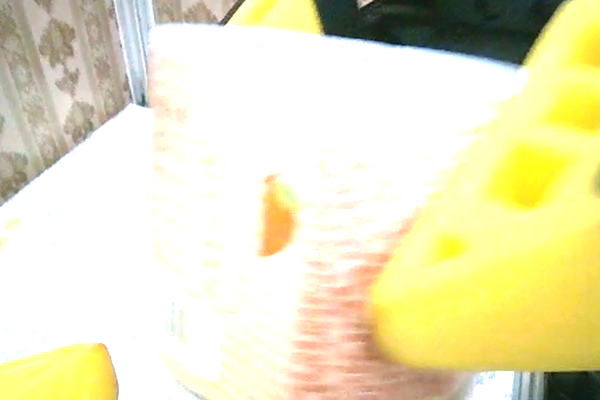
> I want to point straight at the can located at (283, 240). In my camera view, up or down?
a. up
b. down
a
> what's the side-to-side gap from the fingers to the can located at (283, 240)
1.4 cm to the left.
